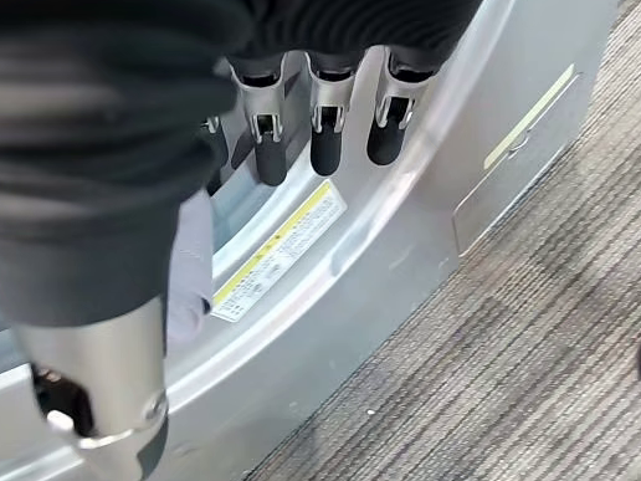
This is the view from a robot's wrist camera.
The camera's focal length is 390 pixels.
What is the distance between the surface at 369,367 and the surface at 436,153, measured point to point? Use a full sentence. The 3D distance between the surface at 369,367 and the surface at 436,153 comes to 24.5 centimeters.
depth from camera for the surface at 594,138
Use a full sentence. The distance between the lens and the surface at 594,138 is 40.1 centimeters.
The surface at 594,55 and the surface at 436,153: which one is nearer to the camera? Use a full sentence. Of the surface at 594,55 and the surface at 436,153, the camera is closer to the surface at 436,153.
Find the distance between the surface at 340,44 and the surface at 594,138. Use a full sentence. The distance from the surface at 340,44 to the surface at 594,138 is 40.8 centimeters.
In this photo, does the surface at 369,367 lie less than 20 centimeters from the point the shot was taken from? Nope.
